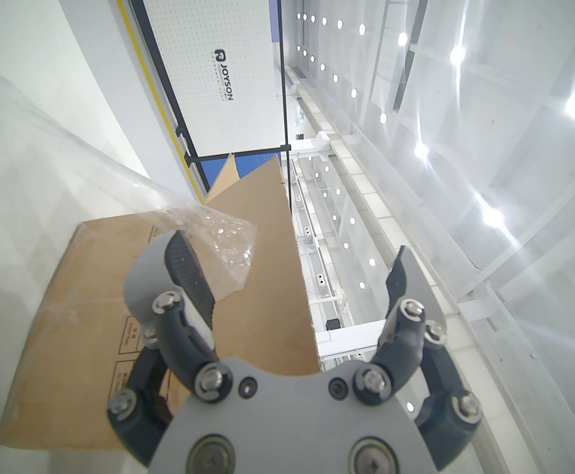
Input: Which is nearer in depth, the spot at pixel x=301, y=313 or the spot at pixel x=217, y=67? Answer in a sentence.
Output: Comparing the spot at pixel x=301, y=313 and the spot at pixel x=217, y=67, the smaller distance from the camera belongs to the spot at pixel x=301, y=313.
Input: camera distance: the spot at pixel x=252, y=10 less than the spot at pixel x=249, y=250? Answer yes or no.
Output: no
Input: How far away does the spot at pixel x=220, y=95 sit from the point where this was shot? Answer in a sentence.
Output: The distance between the camera and the spot at pixel x=220, y=95 comes out to 6.3 feet.
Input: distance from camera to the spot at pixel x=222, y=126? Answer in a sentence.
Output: The spot at pixel x=222, y=126 has a depth from the camera of 7.0 feet.
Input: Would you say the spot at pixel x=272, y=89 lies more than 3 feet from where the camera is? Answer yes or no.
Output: yes
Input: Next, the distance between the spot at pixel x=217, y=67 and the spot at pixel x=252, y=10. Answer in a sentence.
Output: The segment joining the spot at pixel x=217, y=67 and the spot at pixel x=252, y=10 has a length of 1.6 feet.
